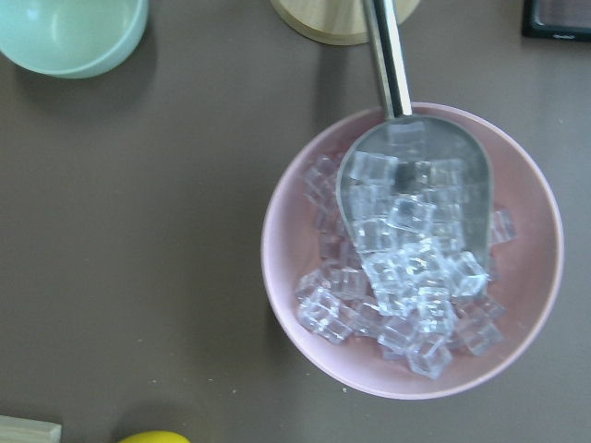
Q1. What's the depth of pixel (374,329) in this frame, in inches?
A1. 12.5 in

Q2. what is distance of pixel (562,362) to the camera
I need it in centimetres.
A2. 37.3 cm

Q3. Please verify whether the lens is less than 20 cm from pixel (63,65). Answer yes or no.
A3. no

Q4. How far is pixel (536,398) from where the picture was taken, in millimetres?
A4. 373 mm

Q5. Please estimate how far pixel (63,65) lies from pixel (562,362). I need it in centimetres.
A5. 51.2 cm

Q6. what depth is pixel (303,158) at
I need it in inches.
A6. 11.5 in

